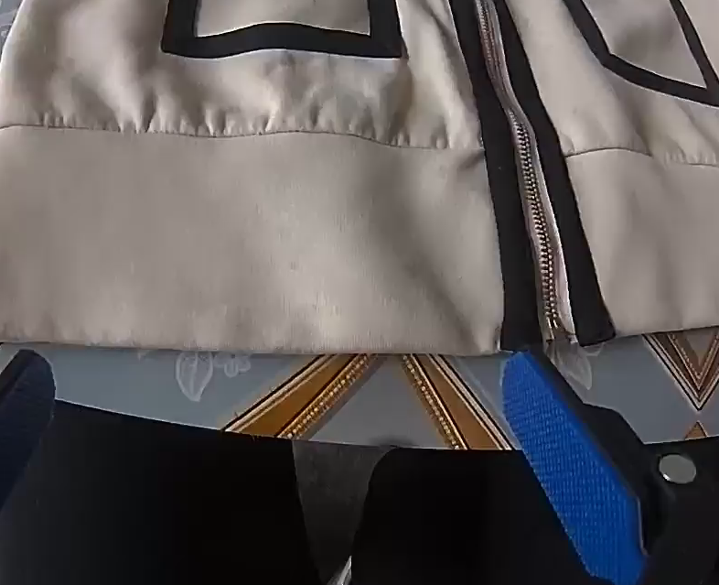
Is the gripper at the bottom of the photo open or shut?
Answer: Wide open
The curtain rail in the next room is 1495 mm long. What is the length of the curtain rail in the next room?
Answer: The curtain rail in the next room is 1495 mm long.
Using depth, how far is the patterned table at (349, 406) from the spot at pixel (610, 487), in centimetres? Number only.
Answer: 13.6
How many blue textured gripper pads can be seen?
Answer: Two
Checking: how far is the spot at pixel (552, 257) from the spot at pixel (575, 579), in centimetres? Number only.
Answer: 18.4
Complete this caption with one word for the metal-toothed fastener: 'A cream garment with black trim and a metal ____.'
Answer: Zipper
